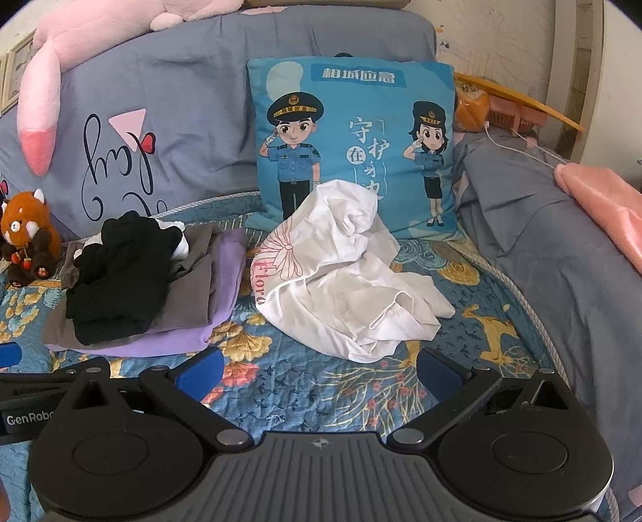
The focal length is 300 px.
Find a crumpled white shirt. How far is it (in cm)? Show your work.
Pixel: (344, 276)
Endpoints: (291, 215), (387, 355)
Apparent span = sqrt((387 - 291)^2 + (355 - 215)^2) = 170 px
Physical span ≈ 21.3 cm
Distance from the camera = focal length * physical span / apparent span = 300 * 21.3 / 170 = 37.6 cm
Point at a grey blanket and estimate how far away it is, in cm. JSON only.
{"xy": [561, 248], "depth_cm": 31.5}
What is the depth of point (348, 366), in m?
0.339
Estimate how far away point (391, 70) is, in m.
0.456
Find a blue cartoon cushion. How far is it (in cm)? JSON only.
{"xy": [352, 145], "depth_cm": 46.6}
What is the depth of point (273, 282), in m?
0.383
